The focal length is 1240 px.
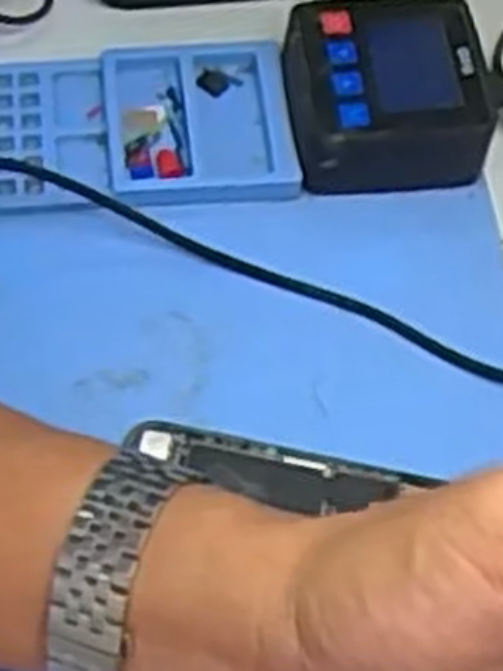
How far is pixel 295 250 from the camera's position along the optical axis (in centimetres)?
45.3

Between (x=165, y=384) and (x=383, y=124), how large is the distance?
119 millimetres

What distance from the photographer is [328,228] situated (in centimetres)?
46.2

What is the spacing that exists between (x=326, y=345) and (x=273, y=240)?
0.049 m

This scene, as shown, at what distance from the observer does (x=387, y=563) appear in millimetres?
267

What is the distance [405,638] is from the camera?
0.266 m

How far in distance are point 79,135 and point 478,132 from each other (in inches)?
5.72

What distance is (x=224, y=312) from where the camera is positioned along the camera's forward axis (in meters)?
0.437

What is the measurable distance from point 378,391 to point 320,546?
0.149 meters

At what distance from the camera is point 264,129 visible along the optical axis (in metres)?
0.490

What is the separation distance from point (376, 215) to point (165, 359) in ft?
0.329

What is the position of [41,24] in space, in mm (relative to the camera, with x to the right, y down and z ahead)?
(-86, -128, 512)

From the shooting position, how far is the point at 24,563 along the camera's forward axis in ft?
1.008

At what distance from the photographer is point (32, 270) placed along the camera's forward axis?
0.441 meters

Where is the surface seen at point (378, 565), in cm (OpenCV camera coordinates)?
(2.7, 4.9, 26.8)

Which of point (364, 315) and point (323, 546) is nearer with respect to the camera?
point (323, 546)

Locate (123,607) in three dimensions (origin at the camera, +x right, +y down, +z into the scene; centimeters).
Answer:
(-3.1, 6.7, 30.1)

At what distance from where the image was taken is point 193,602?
0.295 m

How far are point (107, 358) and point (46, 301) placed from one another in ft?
0.102
